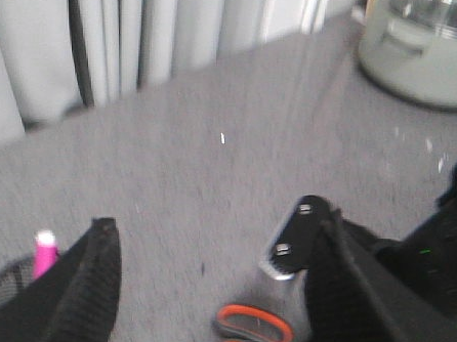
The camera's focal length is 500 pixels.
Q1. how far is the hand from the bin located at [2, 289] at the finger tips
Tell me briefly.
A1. 299 mm away.

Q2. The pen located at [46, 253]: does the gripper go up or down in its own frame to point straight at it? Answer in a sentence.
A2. The gripper should go down.

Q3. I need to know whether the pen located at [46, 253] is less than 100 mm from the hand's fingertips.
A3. No.

